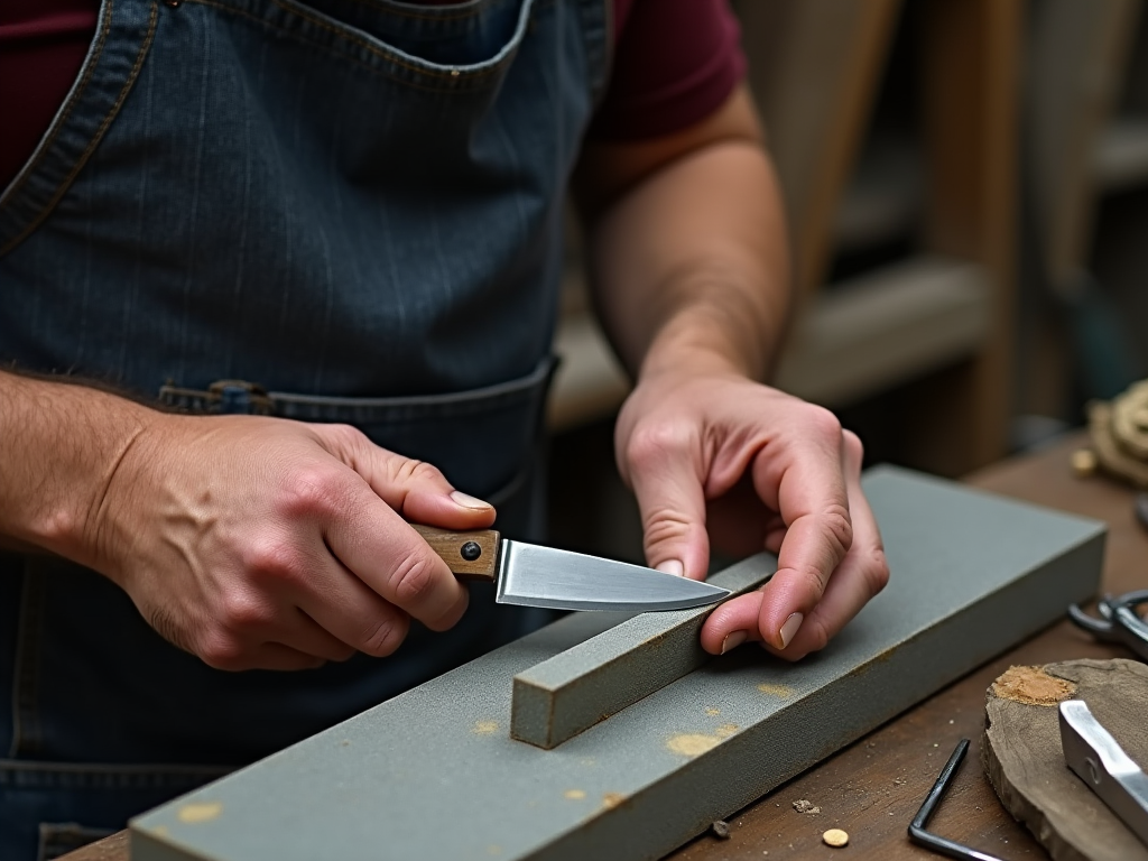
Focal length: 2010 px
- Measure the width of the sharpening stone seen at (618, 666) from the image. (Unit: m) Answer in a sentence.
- The width of the sharpening stone seen at (618, 666) is 0.025 meters.
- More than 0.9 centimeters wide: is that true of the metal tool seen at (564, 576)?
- Yes.
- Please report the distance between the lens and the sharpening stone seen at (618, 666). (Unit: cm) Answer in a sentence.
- From the lens, the sharpening stone seen at (618, 666) is about 66.4 centimeters away.
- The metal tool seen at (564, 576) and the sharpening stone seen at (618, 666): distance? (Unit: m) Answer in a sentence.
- Going straight from the metal tool seen at (564, 576) to the sharpening stone seen at (618, 666) covers 0.050 meters.
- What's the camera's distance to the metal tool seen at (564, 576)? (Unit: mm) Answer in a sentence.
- The camera is separated from the metal tool seen at (564, 576) by 702 millimeters.
